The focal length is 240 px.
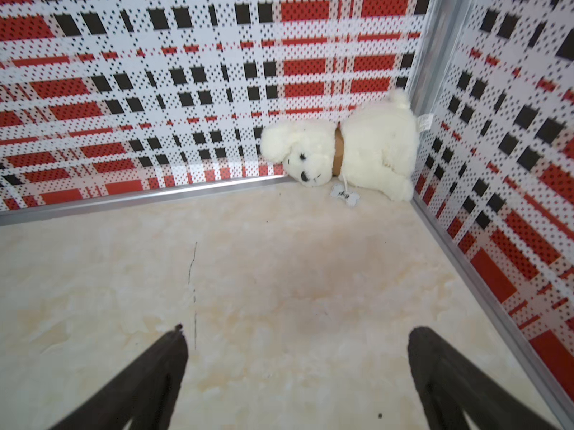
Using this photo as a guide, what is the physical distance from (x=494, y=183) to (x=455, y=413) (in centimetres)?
35.2

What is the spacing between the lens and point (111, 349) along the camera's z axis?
0.944 feet

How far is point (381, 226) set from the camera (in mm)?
395

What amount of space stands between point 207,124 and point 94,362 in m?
0.354

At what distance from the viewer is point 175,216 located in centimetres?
43.0

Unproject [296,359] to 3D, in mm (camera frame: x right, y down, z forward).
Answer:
(11, 151, 270)

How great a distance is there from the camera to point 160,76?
37.4cm

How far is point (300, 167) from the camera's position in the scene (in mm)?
415

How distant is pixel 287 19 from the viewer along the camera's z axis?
34.5cm

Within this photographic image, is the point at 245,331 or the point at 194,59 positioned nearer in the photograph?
the point at 245,331

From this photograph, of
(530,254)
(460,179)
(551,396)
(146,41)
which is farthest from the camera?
(460,179)

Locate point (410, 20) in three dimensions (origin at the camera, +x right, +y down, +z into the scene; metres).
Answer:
(0.188, -0.276, 0.357)

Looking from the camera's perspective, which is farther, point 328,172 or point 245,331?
point 328,172

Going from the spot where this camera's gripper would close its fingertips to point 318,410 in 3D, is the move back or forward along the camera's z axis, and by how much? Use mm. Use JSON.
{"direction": "forward", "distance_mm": 144}

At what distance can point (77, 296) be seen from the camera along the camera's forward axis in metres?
0.333

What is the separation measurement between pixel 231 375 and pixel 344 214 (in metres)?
0.273

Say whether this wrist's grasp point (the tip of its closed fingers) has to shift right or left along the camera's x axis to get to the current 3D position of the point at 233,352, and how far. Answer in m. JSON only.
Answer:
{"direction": "left", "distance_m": 0.064}

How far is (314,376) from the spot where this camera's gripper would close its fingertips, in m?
0.200

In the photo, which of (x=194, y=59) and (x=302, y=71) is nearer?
(x=194, y=59)

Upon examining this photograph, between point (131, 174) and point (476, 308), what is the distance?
601 mm

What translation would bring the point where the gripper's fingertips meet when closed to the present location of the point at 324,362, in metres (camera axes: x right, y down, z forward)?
(0.039, 0.103, 0.172)

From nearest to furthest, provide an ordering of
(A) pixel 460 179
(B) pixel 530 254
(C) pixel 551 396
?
(C) pixel 551 396 < (B) pixel 530 254 < (A) pixel 460 179

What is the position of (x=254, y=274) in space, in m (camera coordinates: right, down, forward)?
(-0.045, 0.078, 0.345)

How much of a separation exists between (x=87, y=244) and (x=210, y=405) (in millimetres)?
314

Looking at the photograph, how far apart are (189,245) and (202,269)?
51 millimetres

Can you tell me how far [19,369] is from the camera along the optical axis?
278 mm

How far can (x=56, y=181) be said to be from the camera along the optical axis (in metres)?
0.461
